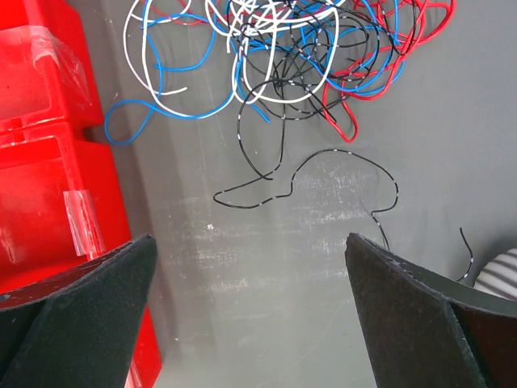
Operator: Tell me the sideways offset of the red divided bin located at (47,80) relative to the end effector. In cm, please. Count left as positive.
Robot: 13.9
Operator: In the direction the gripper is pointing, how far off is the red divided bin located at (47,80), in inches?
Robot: 4.6
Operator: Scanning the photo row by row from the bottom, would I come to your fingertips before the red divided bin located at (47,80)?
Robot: yes
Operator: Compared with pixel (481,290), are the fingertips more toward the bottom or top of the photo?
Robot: top
